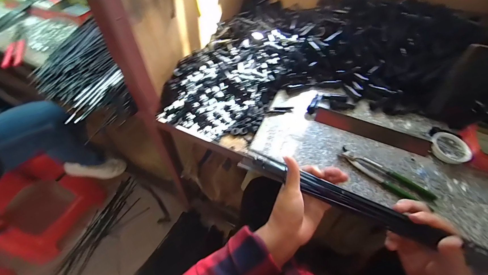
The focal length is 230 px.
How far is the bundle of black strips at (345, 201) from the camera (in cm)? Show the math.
Edges: (243, 156), (440, 240)
True size across the line of sight ≈ 31.9 cm
Size in pixels = sqrt((440 - 243)^2 + (240 - 156)^2) = 214 px
Depth = focal length * true size / size in pixels = 230 * 31.9 / 214 = 34.3 cm
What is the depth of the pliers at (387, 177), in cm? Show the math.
Edges: (342, 150), (432, 201)
True size across the line of sight ≈ 21.4 cm
Size in pixels = sqrt((432 - 342)^2 + (201 - 150)^2) = 103 px
Depth = focal length * true size / size in pixels = 230 * 21.4 / 103 = 47.8 cm
